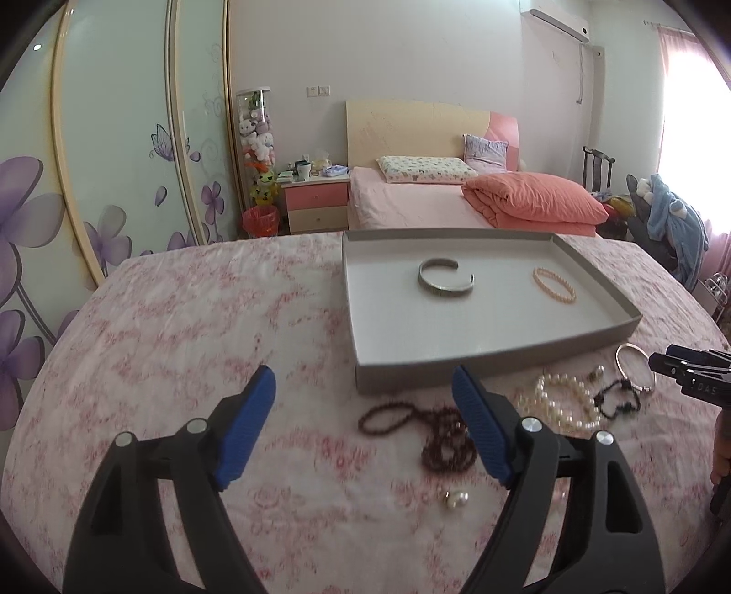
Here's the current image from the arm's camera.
Looking through the camera, pixel column 498, row 323 is about 247 mm away.
Looking through the camera, the loose pearl seen at column 454, row 498 is about 122 mm away.
Looking through the camera, the cloth seen at column 192, row 320 is about 255 mm away.
Looking through the camera, pixel column 325, row 211 is about 1867 mm away.
Looking through the camera, pixel column 514, row 340 is about 228 mm away.
Looking through the camera, pixel column 207, row 444 is about 64 mm away.
The straight-line distance between the loose pearl seen at column 454, row 498 and the cloth seen at column 192, row 320 is 281 mm.
